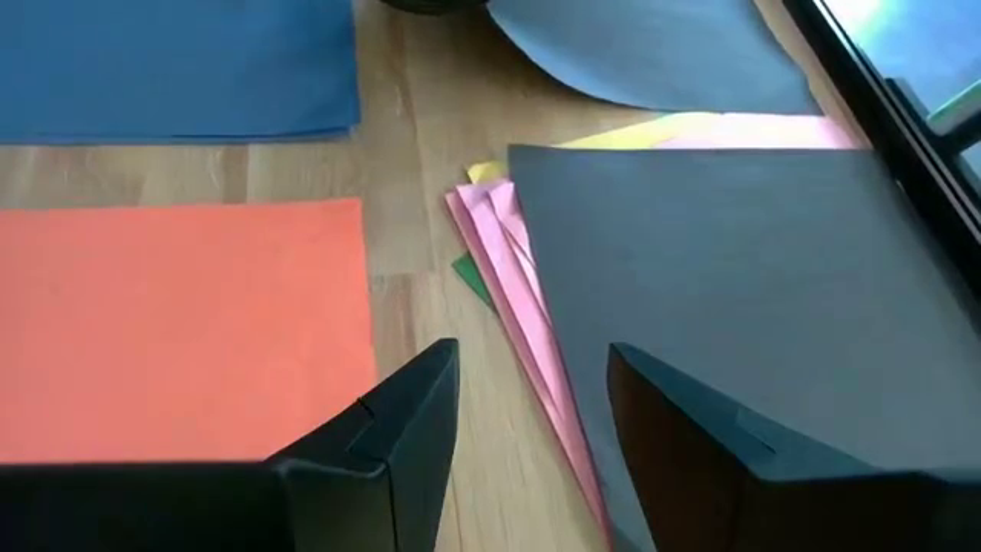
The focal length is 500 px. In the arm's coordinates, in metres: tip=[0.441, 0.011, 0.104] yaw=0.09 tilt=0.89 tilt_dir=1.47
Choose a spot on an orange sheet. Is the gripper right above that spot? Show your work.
Orange sheet: pixel (186, 316)
Where the gripper would land: (453, 453)
Gap right in the picture ≈ -0.118 m
Gap up in the picture ≈ 0.050 m
Picture right, in the arm's axes = (cos(yaw), sin(yaw)) = (cos(0.09), sin(0.09)) = (0.996, 0.090)
Picture up, in the arm's axes = (-sin(yaw), cos(yaw)) = (-0.090, 0.996)
Move = gap right × picture right + gap up × picture up = -0.118 × (0.996, 0.090) + 0.050 × (-0.090, 0.996) = (-0.122, 0.039) m
Goal = tip + move = (0.441, 0.011) + (-0.122, 0.039) = (0.319, 0.050) m
Distance to move = √((-0.122)² + 0.039²) = 0.128 m
Lined up (within 0.02 m)? 0.128 ≥ 0.02, so no
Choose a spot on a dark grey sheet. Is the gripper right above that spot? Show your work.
Dark grey sheet: pixel (747, 261)
Where the gripper would land: (453, 453)
Gap right in the picture ≈ 0.174 m
Gap up in the picture ≈ 0.117 m
Picture right, in the arm's axes = (cos(yaw), sin(yaw)) = (cos(0.09), sin(0.09)) = (0.996, 0.090)
Picture up, in the arm's axes = (-sin(yaw), cos(yaw)) = (-0.090, 0.996)
Move = gap right × picture right + gap up × picture up = 0.174 × (0.996, 0.090) + 0.117 × (-0.090, 0.996) = (0.163, 0.132) m
Goal = tip + move = (0.441, 0.011) + (0.163, 0.132) = (0.604, 0.143) m
Distance to move = √(0.163² + 0.132²) = 0.210 m
Lined up (within 0.02 m)? 0.210 ≥ 0.02, so no
